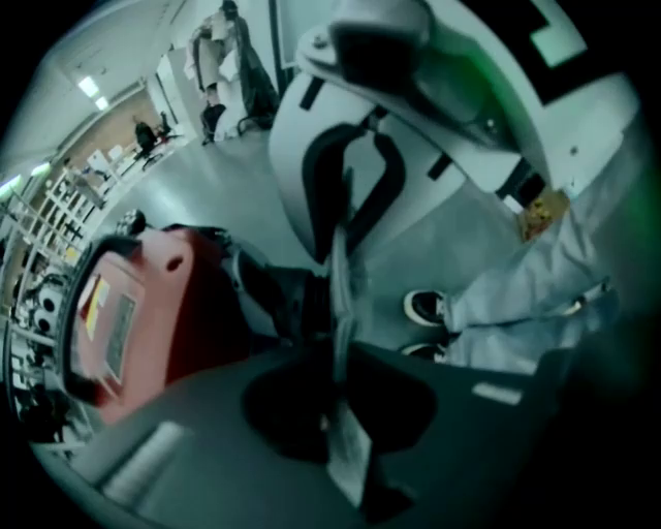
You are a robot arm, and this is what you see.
Comparing how far point 417,330 and the dust bag at 338,280 are from the camera, the farther is point 417,330.
The scene depth at point 271,243 is 615 mm.
A straight line from the dust bag at 338,280 to point 271,243 would be 590 mm long.
The estimated depth of point 219,135 from the camera is 1155 mm.
Point 430,261 has a depth from the camera of 550 mm.
